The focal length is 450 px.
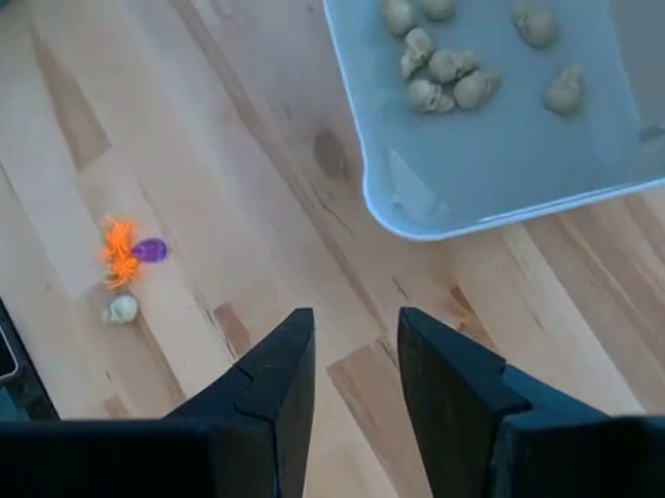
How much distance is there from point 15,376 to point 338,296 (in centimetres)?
22.1

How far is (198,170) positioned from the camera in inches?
10.83

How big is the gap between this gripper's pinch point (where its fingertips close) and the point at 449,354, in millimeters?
33

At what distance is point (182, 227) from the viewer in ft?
0.91

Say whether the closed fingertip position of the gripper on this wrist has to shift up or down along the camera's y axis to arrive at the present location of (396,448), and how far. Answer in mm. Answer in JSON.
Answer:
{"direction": "down", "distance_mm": 92}

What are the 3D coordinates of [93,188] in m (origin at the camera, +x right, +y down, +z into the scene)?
(-0.158, -0.040, 0.292)

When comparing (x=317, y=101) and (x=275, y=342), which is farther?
(x=317, y=101)

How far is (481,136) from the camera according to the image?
23.7 cm

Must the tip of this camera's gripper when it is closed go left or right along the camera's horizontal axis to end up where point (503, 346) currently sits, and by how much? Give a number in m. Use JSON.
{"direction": "right", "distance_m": 0.082}

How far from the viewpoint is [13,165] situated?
0.31 metres

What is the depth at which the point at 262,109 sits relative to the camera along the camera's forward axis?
266 mm

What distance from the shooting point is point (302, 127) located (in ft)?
0.85

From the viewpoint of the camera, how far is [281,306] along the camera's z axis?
264 millimetres

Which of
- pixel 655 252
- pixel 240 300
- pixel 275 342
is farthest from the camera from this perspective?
pixel 240 300

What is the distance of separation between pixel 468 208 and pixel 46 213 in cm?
27.3

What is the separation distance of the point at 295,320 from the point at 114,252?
0.759ft

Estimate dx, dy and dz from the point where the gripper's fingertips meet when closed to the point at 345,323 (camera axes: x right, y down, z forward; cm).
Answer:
(0.0, 2.3, 14.7)

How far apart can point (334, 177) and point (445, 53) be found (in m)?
0.09

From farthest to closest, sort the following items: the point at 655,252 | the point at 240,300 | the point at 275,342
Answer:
the point at 240,300, the point at 655,252, the point at 275,342

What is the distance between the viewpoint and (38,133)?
30.1cm

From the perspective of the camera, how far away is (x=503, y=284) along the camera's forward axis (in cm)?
23.8

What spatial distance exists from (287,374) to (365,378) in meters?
0.19

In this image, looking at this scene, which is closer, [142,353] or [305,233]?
[305,233]

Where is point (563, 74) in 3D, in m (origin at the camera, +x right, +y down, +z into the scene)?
(0.115, -0.088, 0.227)

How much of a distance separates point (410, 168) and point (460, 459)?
0.628 ft

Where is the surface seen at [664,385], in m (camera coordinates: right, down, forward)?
(0.161, 0.067, 0.222)

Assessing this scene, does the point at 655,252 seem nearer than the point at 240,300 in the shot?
Yes
